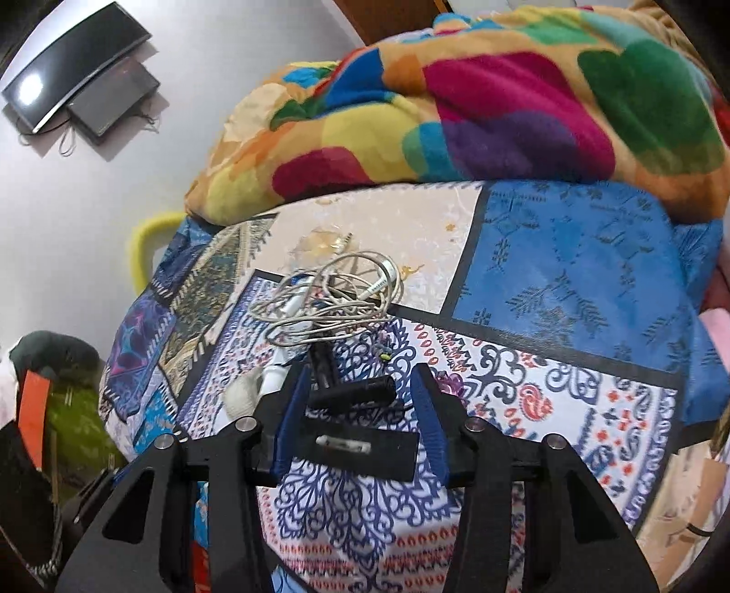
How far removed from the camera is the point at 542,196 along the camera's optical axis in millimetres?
137

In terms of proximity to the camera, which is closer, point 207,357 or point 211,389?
point 211,389

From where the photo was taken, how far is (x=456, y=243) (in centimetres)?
15.7

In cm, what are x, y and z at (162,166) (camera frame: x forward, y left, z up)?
(93.7, 87.3, 61.1)

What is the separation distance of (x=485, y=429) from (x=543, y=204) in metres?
0.137

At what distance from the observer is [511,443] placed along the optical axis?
70mm

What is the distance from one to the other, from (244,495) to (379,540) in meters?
0.089

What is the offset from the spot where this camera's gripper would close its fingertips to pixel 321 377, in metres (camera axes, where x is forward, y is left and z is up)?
(0.018, 0.020, -0.004)

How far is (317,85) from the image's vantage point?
465 millimetres

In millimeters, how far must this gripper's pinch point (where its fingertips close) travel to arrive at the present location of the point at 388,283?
61

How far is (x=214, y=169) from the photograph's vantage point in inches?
19.40

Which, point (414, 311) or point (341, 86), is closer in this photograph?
point (414, 311)

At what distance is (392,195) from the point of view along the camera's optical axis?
20.7cm

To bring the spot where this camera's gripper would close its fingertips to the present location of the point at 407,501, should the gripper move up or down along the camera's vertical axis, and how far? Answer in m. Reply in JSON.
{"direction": "down", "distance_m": 0.053}

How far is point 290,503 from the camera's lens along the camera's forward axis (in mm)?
128

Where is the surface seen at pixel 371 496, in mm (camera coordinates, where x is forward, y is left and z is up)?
(111, -7, -93)

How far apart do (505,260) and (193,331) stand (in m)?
0.314

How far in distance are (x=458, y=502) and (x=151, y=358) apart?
431mm

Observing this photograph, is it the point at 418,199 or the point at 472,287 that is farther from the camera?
the point at 418,199

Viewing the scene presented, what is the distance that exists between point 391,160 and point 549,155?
151 mm

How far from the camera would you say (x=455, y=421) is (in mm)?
79

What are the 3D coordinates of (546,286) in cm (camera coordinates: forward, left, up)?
(11.6, -9.4, 0.8)

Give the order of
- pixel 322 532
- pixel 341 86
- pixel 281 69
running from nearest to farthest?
pixel 322 532 → pixel 341 86 → pixel 281 69

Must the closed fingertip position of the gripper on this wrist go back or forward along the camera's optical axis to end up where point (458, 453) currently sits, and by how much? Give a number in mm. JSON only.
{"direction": "back", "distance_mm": 62}

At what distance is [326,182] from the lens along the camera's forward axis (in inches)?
11.91

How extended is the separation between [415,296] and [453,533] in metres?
0.124

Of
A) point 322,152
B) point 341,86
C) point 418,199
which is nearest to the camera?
point 418,199
